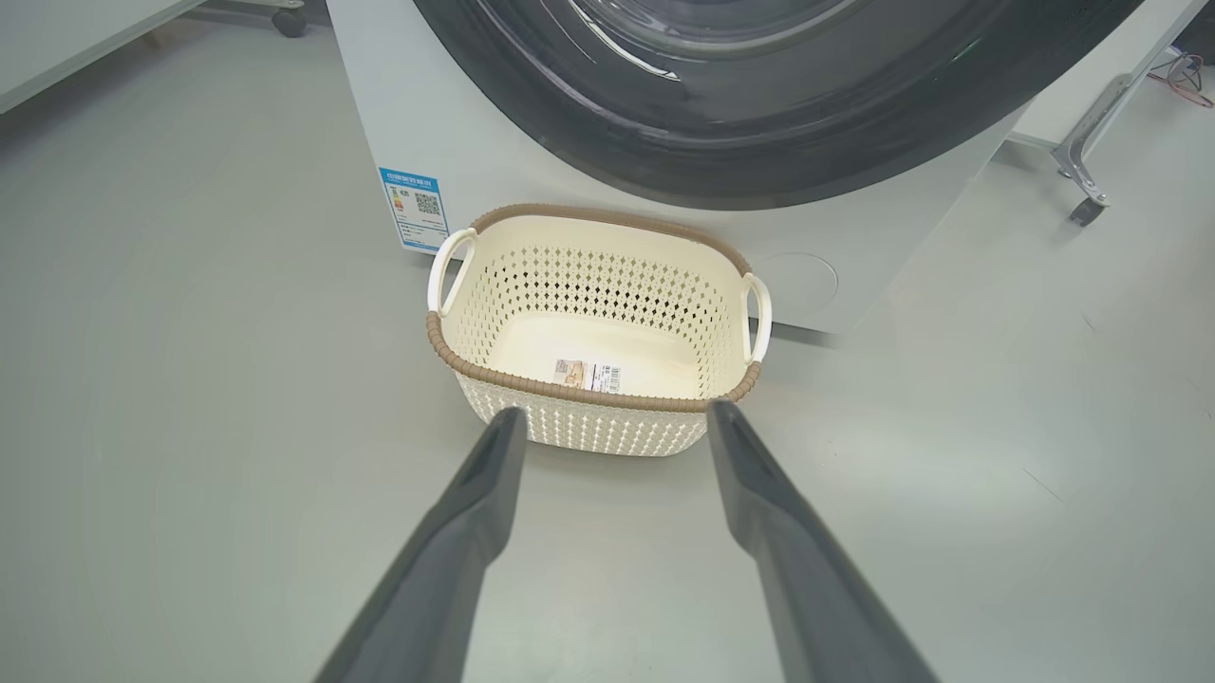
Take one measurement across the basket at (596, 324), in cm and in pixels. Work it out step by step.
True size ≈ 23.4 cm
Edge pixels: (576, 448), (615, 213)
Size in the image = √((615 - 576)² + (448 - 213)²) = 238 px
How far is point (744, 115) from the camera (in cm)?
35.0
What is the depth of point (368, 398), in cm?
46.8
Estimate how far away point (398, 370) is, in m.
0.491
